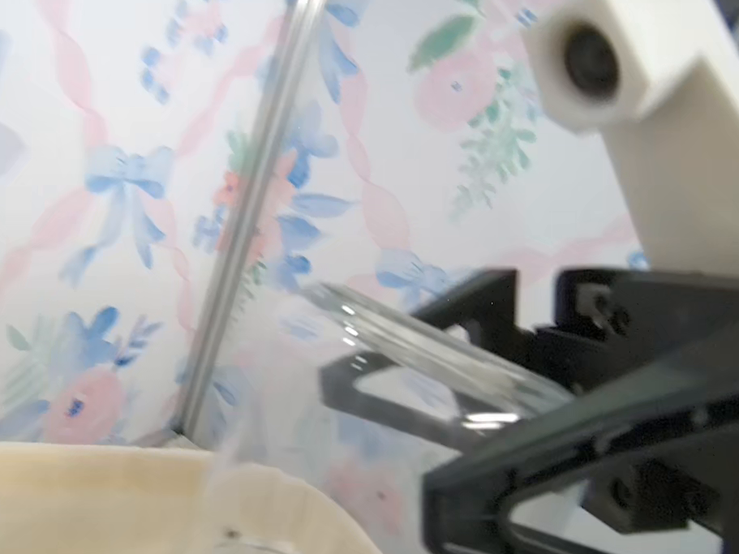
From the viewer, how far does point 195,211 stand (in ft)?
2.378

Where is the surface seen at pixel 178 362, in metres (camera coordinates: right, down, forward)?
(-0.298, 0.125, 0.807)

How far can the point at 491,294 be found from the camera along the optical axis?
20.5 centimetres

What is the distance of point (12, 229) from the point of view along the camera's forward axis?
0.465 m

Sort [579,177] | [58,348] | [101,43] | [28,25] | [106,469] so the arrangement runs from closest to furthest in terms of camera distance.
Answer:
1. [106,469]
2. [28,25]
3. [101,43]
4. [58,348]
5. [579,177]

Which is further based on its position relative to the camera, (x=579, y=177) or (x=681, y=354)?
(x=579, y=177)

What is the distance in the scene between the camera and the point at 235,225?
80.9 cm

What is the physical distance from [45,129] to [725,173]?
1.663 feet

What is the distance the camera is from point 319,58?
78.6cm

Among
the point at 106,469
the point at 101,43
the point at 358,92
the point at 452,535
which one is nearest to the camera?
the point at 452,535

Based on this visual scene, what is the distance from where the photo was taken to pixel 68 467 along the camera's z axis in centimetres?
23.9

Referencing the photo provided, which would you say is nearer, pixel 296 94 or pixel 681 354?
pixel 681 354

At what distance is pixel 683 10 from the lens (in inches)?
5.83

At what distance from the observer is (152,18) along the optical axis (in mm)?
552

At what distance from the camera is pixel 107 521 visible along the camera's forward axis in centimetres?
26.2

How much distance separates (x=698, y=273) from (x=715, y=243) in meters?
0.010

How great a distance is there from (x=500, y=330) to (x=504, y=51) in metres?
0.574

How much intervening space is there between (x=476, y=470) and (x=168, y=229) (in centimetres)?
64.8

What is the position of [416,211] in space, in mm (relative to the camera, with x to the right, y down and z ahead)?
(49, -76, 751)

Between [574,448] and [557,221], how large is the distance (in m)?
0.613

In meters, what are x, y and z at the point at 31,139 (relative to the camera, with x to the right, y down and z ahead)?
(-0.316, -0.125, 0.458)

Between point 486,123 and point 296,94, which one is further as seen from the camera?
point 296,94

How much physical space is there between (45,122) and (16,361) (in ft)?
0.802
